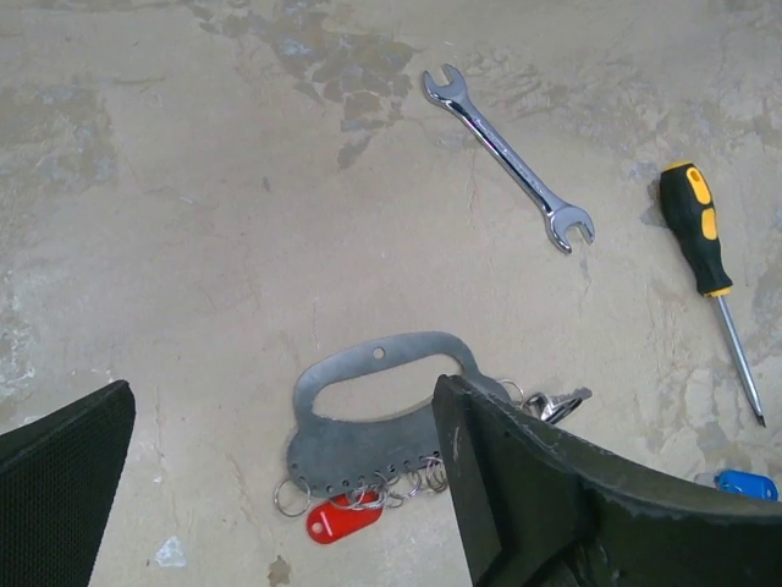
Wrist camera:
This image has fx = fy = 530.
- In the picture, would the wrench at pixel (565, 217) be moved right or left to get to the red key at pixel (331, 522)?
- left
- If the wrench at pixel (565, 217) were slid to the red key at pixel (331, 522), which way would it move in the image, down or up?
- down
